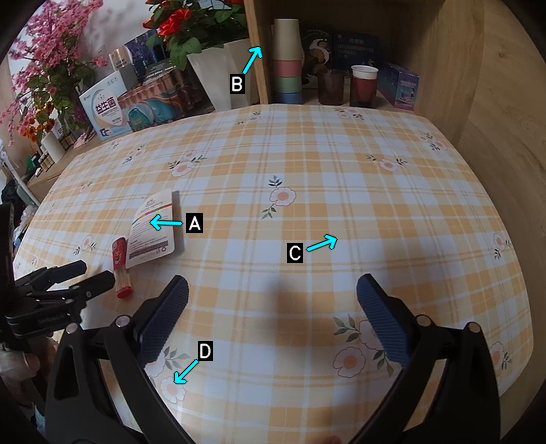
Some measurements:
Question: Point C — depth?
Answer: It's roughly 20.7 centimetres from the lens.

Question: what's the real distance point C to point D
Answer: About 20.8 centimetres.

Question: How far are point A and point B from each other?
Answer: About 37.8 centimetres.

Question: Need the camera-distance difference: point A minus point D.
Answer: Just about 9.8 centimetres.

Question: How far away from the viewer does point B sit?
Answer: I'd estimate 32.0 centimetres.

